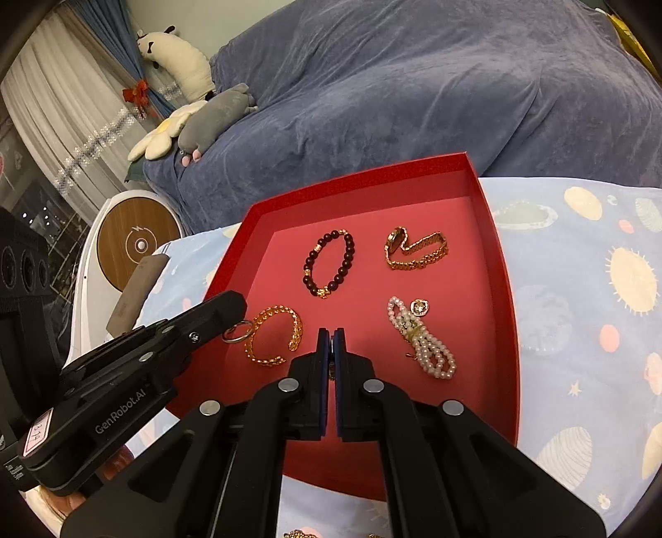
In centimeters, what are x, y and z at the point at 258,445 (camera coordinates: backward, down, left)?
(-5.1, 4.5, 1.8)

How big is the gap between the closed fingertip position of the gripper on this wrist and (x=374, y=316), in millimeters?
69

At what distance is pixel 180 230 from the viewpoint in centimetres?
109.2

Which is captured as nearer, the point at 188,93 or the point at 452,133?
the point at 452,133

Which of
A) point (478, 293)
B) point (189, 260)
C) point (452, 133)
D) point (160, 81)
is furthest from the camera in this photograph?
point (160, 81)

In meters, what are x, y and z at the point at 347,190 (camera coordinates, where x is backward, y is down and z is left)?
(-0.246, -0.077, -0.016)

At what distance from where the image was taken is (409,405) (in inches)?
2.64

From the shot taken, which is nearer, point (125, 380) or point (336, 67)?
point (125, 380)

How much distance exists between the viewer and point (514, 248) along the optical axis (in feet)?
0.54

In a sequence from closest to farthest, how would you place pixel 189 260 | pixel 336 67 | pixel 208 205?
pixel 189 260
pixel 336 67
pixel 208 205

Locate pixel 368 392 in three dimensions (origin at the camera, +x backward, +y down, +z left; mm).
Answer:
(-75, 40, -12)

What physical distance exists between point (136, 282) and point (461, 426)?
1.976ft

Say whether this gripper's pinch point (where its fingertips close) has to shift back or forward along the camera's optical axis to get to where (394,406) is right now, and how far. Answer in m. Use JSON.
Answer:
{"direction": "back", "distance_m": 0.062}

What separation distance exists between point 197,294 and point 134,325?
0.21 metres

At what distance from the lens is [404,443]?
52 millimetres

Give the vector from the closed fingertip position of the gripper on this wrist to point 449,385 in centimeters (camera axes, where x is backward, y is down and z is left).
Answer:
(-0.6, 3.7, -7.2)

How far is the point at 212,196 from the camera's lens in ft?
3.08

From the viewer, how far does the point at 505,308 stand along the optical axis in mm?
112

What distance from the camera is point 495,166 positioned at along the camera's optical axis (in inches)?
20.08

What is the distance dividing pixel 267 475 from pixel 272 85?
1.36m

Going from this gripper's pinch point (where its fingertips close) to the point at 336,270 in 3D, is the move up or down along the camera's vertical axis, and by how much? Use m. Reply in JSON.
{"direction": "up", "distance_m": 0.034}

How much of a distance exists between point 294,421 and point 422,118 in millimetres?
656

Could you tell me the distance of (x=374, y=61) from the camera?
685mm

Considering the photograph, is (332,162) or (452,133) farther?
(332,162)

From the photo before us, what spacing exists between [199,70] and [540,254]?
1.89 metres

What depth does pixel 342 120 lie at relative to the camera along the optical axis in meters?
0.60

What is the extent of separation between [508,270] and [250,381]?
22.9cm
